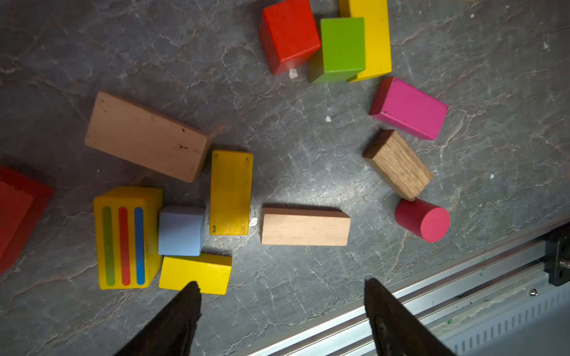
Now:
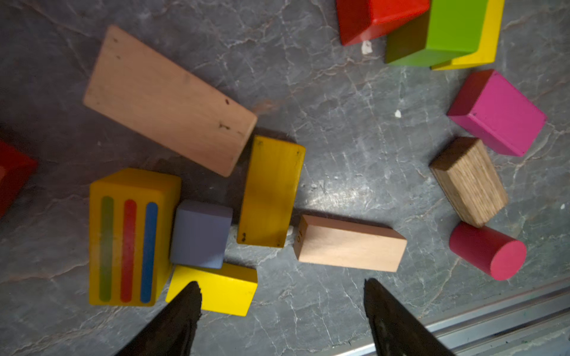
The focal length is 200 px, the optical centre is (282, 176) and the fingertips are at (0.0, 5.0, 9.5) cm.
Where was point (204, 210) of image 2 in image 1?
[181, 211]
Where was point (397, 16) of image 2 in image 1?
[298, 54]
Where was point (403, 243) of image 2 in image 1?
[347, 220]
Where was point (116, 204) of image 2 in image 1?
[112, 212]
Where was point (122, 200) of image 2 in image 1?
[116, 208]
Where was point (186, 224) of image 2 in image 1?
[168, 223]
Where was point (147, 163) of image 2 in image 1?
[135, 181]
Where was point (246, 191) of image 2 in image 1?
[211, 193]
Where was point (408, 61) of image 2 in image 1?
[324, 80]
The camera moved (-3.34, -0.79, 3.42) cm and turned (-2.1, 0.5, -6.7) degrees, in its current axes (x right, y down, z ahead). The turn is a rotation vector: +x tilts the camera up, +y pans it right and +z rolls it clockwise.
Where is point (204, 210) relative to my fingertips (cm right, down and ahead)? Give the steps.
Match in image 1: (181, 211)
Lens distortion: small
Corrected for the turn = (181, 211) rotated by (2.1, -0.5, 6.7) degrees = (176, 192)
Disparity in x = 176 - 204 = -28 px
Pixels from centre = 176 - 282 = -106 px
Depth = (focal length · move right - pixels from centre · move ahead) / disparity = (200 · (-3.34) - (-106) · 3.42) / (-28) = (-668 - (-362.52)) / (-28) = -305.48 / (-28) = 10.9 cm
Right of the camera ≈ -4.2 cm
Down from the camera ≈ 1.7 cm
From the fingertips = (right, down, depth) - fingertips = (-4.2, 1.7, 10.9) - (0.0, 5.0, 9.5) = (-4.2, -3.3, 1.4) cm
If I closed now, would that point be between the fingertips? no
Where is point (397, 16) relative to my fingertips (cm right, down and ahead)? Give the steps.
Match in image 1: (298, 54)
Lens distortion: small
Corrected for the turn = (298, 54) rotated by (2.1, -0.5, 6.7) degrees = (311, 47)
Disparity in x = 311 - 397 = -86 px
Pixels from centre = 311 - 282 = 29 px
Depth = (focal length · move right - pixels from centre · move ahead) / disparity = (200 · (-3.34) - 29 · 3.42) / (-86) = (-668 - 99.18) / (-86) = -767.18 / (-86) = 8.9 cm
Right of the camera ≈ 5.1 cm
Down from the camera ≈ -6.7 cm
From the fingertips = (right, down, depth) - fingertips = (5.1, -6.7, 8.9) - (0.0, 5.0, 9.5) = (5.1, -11.7, -0.6) cm
If I closed now, would that point be between the fingertips? no
